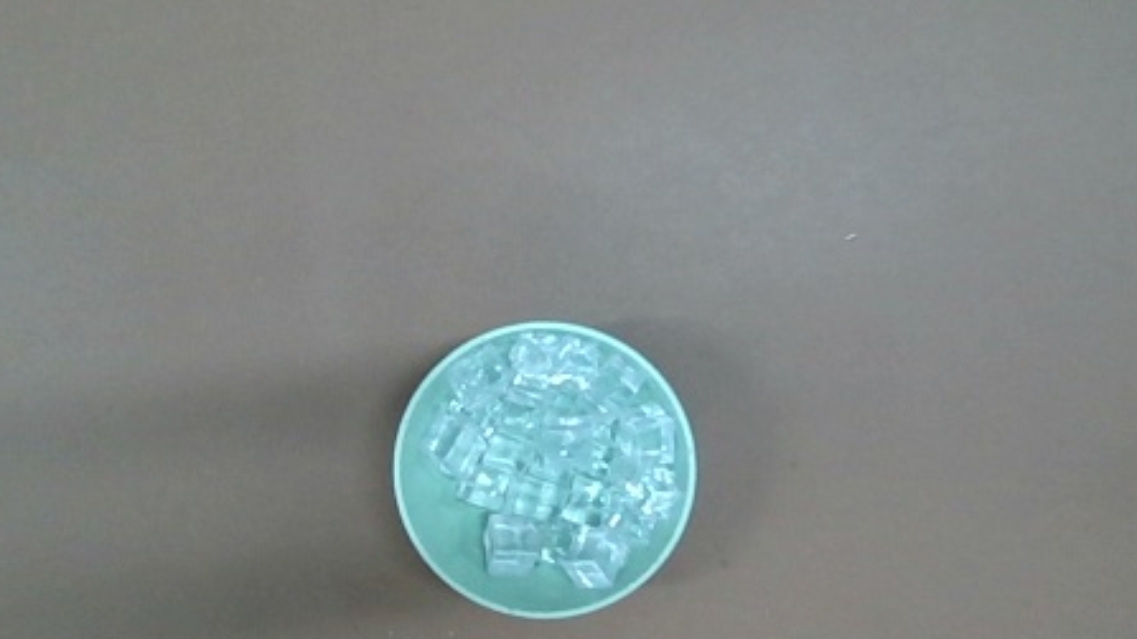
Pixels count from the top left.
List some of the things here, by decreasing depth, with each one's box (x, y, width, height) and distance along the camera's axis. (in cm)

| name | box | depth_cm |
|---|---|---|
| clear ice cube | [560, 474, 45, 53] | 46.0 |
| clear ice cube | [557, 527, 71, 61] | 45.9 |
| clear ice cube | [537, 410, 73, 64] | 45.7 |
| clear ice cube | [616, 405, 61, 66] | 45.7 |
| clear ice cube | [506, 471, 56, 51] | 45.6 |
| clear ice cube | [588, 354, 56, 61] | 45.3 |
| clear ice cube | [481, 433, 53, 41] | 45.2 |
| clear ice cube | [483, 514, 59, 61] | 45.2 |
| clear ice cube | [458, 466, 56, 46] | 45.2 |
| clear ice cube | [483, 392, 56, 46] | 45.1 |
| clear ice cube | [435, 423, 51, 58] | 44.9 |
| clear ice cube | [552, 336, 48, 56] | 44.8 |
| mint green bowl | [394, 321, 303, 298] | 44.7 |
| clear ice cube | [509, 331, 53, 66] | 44.6 |
| clear ice cube | [422, 410, 41, 51] | 44.6 |

